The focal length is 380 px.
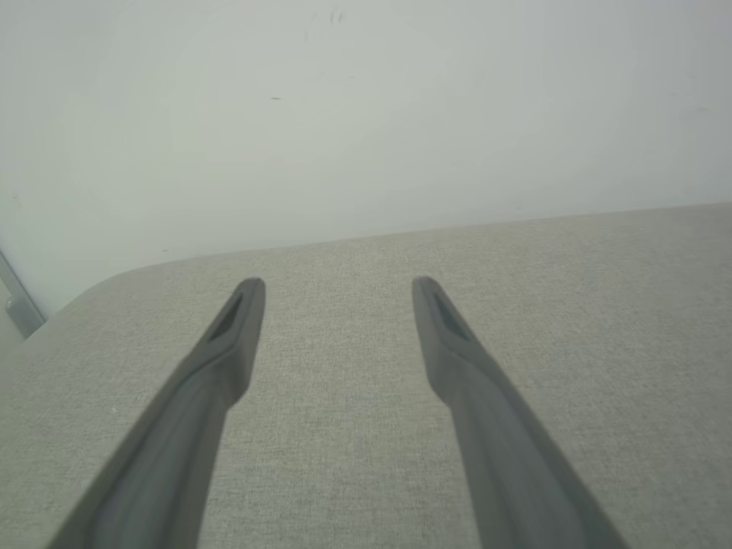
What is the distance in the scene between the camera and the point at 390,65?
52.5cm

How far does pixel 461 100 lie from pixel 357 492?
1.755 ft

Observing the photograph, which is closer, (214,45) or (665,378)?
(665,378)

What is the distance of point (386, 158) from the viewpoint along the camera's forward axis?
1.955 feet

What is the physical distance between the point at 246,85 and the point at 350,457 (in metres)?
0.54

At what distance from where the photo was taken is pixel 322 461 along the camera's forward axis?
0.21m

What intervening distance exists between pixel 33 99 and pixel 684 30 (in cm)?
99.4

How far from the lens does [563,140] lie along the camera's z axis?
580mm

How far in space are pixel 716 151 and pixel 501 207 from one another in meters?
0.35

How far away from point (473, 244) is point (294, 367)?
237mm

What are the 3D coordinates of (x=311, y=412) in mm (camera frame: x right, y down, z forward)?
(-35, 89, 242)

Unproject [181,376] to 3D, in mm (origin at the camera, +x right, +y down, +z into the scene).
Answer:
(-37, 20, 73)

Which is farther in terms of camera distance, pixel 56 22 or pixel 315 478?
pixel 56 22

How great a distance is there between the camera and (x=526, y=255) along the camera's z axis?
14.46 inches

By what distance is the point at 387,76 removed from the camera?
533 millimetres

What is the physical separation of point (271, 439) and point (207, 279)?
25.1 cm

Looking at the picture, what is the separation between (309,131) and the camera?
0.58 metres

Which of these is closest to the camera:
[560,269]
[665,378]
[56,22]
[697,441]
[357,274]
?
[697,441]

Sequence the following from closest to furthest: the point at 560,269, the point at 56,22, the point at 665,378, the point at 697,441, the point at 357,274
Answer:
the point at 697,441, the point at 665,378, the point at 560,269, the point at 357,274, the point at 56,22

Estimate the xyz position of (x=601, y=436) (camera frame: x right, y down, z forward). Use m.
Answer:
(0.130, 0.089, 0.205)

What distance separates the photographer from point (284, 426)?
0.775ft

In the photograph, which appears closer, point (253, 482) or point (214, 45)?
point (253, 482)

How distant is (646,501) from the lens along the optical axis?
0.18 meters
